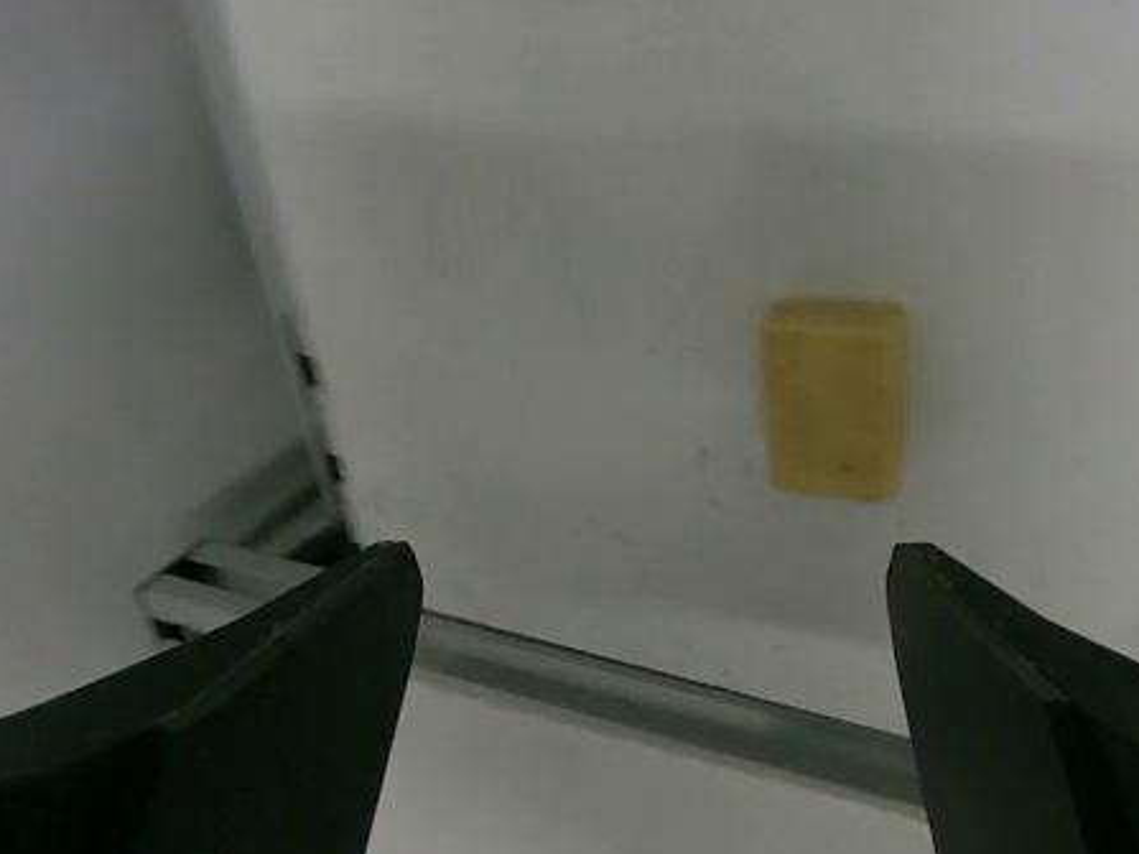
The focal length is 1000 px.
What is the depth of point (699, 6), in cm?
15.0
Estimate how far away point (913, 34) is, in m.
0.14
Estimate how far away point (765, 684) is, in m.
0.22
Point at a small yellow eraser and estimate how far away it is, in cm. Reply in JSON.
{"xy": [831, 353], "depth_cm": 15.9}
